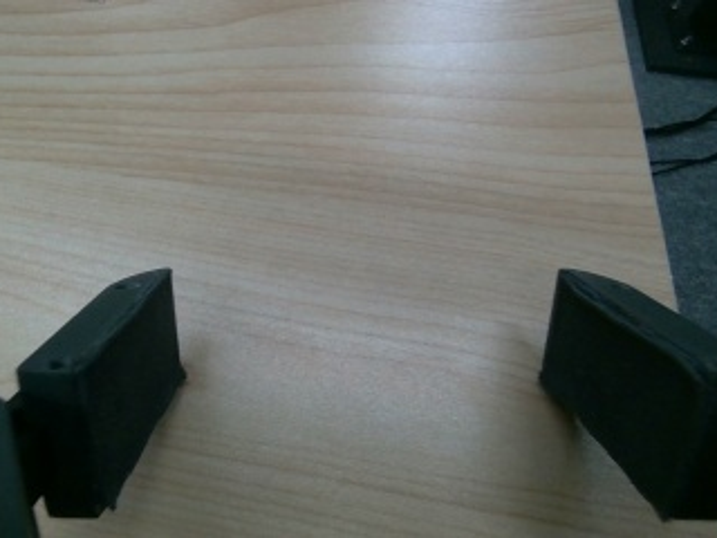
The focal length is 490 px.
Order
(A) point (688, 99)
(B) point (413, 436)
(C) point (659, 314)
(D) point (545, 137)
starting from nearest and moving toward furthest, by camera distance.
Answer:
1. (C) point (659, 314)
2. (B) point (413, 436)
3. (D) point (545, 137)
4. (A) point (688, 99)

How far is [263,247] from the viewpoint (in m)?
0.118

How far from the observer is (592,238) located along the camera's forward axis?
0.125m

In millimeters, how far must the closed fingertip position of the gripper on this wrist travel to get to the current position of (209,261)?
37

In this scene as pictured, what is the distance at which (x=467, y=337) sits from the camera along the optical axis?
0.110m

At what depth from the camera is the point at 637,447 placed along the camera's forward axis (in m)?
0.071

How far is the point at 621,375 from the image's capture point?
0.239 ft

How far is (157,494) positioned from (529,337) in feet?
0.275

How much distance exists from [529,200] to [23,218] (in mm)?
130

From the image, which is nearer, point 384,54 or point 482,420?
point 482,420

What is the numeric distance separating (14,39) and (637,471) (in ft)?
0.650

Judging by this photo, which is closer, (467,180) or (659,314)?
(659,314)

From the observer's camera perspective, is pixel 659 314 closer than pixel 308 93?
Yes

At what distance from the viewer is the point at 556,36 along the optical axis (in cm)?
16.2

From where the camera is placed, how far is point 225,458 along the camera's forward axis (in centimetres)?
9.4

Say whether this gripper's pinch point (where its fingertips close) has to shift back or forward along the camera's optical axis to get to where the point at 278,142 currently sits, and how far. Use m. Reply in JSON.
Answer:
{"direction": "forward", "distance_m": 0.021}

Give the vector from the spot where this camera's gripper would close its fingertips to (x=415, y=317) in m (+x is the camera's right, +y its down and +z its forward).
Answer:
(0.013, 0.004, -0.001)

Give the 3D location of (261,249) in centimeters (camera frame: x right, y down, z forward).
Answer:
(-2.4, -0.5, 11.7)

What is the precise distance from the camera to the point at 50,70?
5.61 inches

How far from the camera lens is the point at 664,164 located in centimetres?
109.4

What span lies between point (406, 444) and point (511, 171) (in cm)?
7.8

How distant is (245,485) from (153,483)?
1.8 centimetres

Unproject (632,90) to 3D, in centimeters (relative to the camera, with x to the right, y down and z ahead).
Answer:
(8.2, -5.4, 15.2)

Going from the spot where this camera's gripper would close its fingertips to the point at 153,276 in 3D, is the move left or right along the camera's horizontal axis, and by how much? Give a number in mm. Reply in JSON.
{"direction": "left", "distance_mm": 35}

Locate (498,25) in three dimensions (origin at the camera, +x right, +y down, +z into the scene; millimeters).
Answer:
(46, -80, 164)

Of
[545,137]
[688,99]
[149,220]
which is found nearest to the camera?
[149,220]
